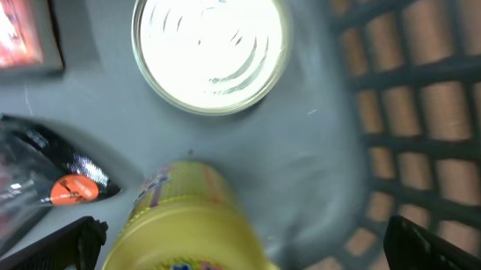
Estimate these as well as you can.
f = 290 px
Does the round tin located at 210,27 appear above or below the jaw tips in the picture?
above

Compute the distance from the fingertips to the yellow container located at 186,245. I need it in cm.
2 cm

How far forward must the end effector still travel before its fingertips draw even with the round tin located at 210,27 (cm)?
7 cm

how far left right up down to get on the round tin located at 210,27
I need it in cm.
1 cm to the left / 6 cm up

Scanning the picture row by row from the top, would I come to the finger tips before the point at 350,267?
yes

